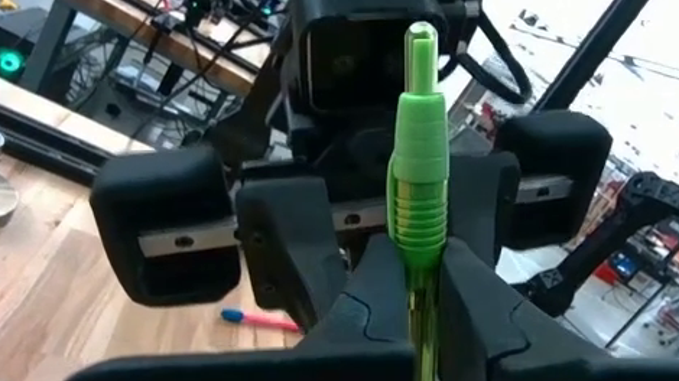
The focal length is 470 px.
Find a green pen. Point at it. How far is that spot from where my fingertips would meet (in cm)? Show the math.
Where the fingertips would meet: at (432, 264), depth ≈ 11.0 cm
Green pen: at (419, 166), depth ≈ 9.3 cm
Forward = object depth - fingertip depth = 9.3 - 11.0 = -1.7 cm
Right of the fingertips ≈ -0.4 cm
Down from the fingertips ≈ -2.2 cm
Straight-line distance = √(forward² + right² + down²) = √((-1.7)² + (-0.4)² + (-2.2)²) = 2.8 cm
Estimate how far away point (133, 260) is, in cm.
16.8
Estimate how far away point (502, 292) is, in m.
0.077
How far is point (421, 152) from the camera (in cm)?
9.3
